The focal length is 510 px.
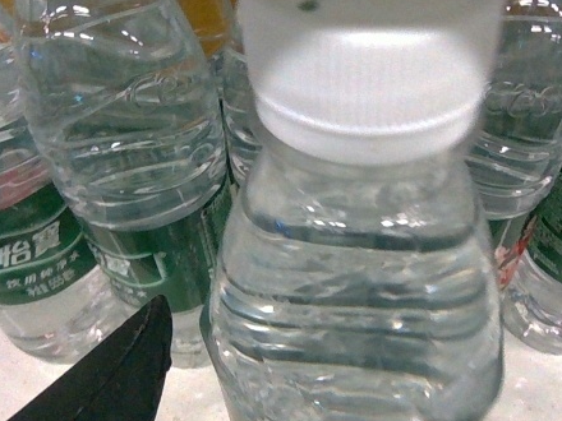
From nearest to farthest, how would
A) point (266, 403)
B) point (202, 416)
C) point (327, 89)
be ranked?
point (327, 89) < point (266, 403) < point (202, 416)

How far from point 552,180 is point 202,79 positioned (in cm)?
13.0

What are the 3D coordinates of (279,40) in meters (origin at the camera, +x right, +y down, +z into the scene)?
(0.000, -0.022, 0.064)

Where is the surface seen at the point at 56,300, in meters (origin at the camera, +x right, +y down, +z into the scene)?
(-0.097, 0.039, 0.234)

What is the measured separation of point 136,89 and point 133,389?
9.8 centimetres

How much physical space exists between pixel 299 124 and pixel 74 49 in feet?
0.365

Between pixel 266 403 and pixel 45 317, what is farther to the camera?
pixel 45 317

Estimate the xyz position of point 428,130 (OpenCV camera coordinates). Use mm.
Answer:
(18, -10, 60)

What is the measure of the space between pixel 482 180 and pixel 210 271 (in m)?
0.113

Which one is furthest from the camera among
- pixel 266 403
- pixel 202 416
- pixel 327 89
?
pixel 202 416

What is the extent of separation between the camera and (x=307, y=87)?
62mm

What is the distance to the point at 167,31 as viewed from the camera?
154 millimetres

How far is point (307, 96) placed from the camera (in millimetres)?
62

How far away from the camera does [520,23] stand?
14.2 cm

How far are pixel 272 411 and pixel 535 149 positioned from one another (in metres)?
0.120

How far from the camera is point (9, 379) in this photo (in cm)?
27.4

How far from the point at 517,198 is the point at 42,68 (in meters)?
0.160

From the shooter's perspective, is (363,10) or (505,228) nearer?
(363,10)

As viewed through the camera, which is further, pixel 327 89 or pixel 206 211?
pixel 206 211

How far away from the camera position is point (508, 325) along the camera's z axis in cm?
26.5

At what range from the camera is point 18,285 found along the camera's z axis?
219 millimetres

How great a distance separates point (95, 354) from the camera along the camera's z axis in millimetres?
85

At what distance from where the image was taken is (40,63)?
15.8cm
